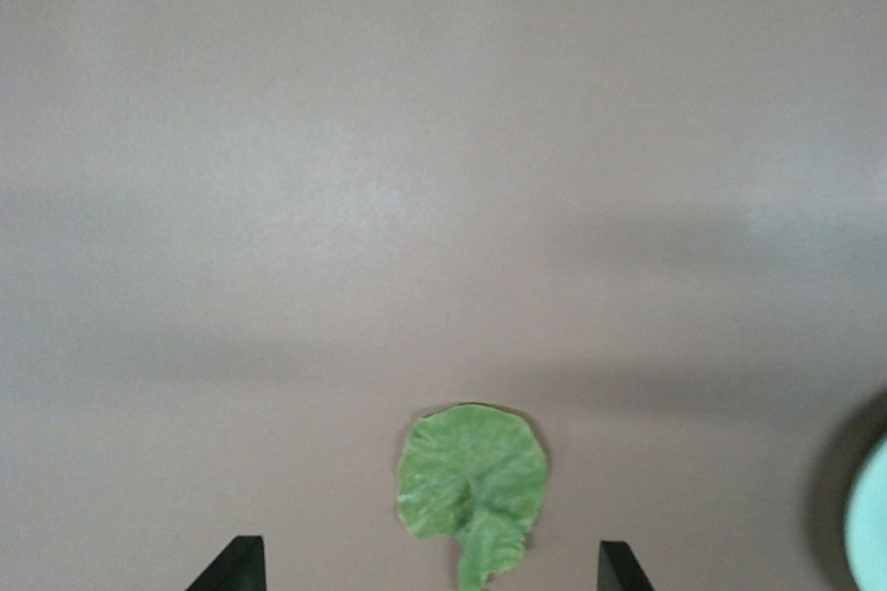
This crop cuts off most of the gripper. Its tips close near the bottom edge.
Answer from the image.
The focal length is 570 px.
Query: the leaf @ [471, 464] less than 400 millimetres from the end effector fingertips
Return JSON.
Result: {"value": true}
